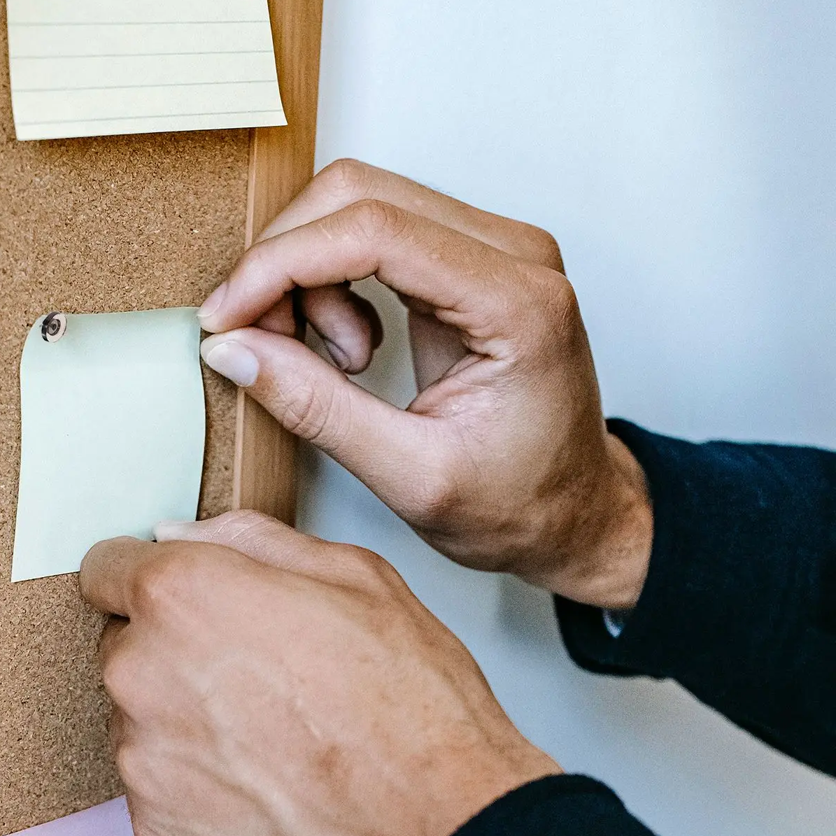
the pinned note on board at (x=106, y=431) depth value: 423 mm
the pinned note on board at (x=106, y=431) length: 78 mm
